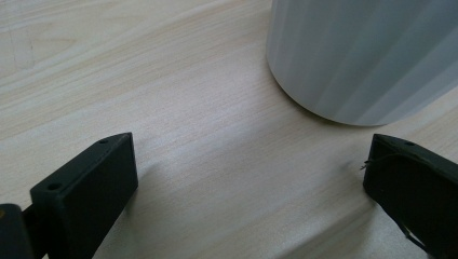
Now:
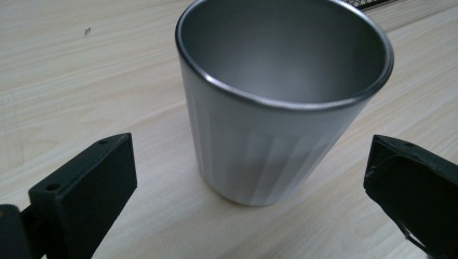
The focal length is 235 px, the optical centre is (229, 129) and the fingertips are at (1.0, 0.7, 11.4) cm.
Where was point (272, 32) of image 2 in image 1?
out of view
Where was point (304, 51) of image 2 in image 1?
out of view
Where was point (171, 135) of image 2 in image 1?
[224, 35]
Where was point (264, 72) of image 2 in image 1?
out of view
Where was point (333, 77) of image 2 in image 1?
out of view
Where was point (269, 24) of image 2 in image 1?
out of view
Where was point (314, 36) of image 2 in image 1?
out of view
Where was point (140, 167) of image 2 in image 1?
[185, 74]
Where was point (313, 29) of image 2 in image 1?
out of view
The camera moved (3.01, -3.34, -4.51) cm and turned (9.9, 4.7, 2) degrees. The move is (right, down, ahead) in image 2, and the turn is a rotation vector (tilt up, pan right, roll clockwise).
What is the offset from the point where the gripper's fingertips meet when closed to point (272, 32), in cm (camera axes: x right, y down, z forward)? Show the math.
In image 1: out of view, so can't triangulate
Depth ≈ 12.9 cm
Right of the camera = (x - centre x) · depth / focal length = (272 - 229) · 12.9 / 235 = 2.4 cm
Down from the camera = (y - centre y) · depth / focal length = (32 - 129) · 12.9 / 235 = -5.3 cm
Offset = (right, down, depth) - fingertips = (2.4, -5.3, 12.9) - (1.0, 0.7, 11.4) = (1.4, -6.0, 1.5) cm
Between the fingers? no
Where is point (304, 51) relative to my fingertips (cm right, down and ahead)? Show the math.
In image 1: out of view, so can't triangulate
Depth ≈ 12.9 cm
Right of the camera = (x - centre x) · depth / focal length = (304 - 229) · 12.9 / 235 = 4.1 cm
Down from the camera = (y - centre y) · depth / focal length = (51 - 129) · 12.9 / 235 = -4.3 cm
Offset = (right, down, depth) - fingertips = (4.1, -4.3, 12.9) - (1.0, 0.7, 11.4) = (3.1, -5.0, 1.5) cm
Between the fingers? no
